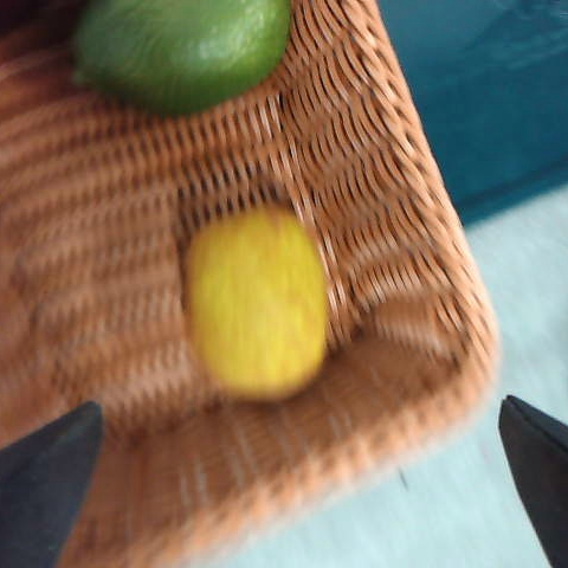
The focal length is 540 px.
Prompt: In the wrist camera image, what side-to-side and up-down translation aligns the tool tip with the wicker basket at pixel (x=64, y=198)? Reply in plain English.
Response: Needs 101 mm to the left and 26 mm up to point at the wicker basket.

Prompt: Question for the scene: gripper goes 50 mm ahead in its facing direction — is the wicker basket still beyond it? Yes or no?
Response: Yes.

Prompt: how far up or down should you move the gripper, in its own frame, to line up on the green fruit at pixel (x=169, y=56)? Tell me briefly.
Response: The green fruit at pixel (x=169, y=56) is 80 mm up.

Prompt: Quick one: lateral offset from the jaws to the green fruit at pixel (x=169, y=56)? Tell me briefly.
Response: From here, 48 mm to the left.

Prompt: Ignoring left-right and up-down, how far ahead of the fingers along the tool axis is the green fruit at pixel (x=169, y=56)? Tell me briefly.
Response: Approximately 102 mm.

